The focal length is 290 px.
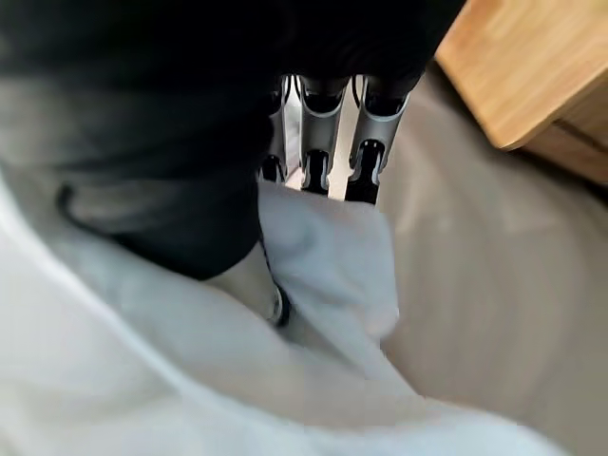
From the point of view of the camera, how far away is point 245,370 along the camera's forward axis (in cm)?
8.9

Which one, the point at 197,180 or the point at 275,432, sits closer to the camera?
the point at 197,180

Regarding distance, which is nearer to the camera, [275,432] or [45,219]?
[45,219]

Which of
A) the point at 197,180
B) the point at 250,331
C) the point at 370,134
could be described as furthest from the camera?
the point at 370,134

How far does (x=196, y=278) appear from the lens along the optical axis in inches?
3.25

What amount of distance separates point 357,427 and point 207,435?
0.164 feet

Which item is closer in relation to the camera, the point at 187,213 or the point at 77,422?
the point at 187,213

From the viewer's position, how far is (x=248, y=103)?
5.6 centimetres

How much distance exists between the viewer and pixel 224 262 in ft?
0.270

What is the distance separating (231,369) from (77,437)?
2.45 inches

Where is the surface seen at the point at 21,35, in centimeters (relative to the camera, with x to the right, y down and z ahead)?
(-3.7, -2.7, 3.7)

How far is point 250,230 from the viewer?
3.24 inches

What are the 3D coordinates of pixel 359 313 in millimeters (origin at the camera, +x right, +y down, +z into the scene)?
(24, 28, 110)

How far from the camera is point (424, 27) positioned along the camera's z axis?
0.206 feet

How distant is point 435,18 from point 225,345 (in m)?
0.096

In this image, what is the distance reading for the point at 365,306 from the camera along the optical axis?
11.1 cm

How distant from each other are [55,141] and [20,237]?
0.033m

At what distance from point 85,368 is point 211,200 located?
0.091 m

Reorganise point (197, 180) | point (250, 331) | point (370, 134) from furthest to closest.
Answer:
1. point (370, 134)
2. point (250, 331)
3. point (197, 180)

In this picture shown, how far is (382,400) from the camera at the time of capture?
0.357ft

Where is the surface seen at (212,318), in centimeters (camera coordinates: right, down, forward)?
(-2.3, 2.2, 8.0)

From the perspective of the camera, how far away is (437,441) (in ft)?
0.343

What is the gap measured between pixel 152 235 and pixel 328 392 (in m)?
0.080
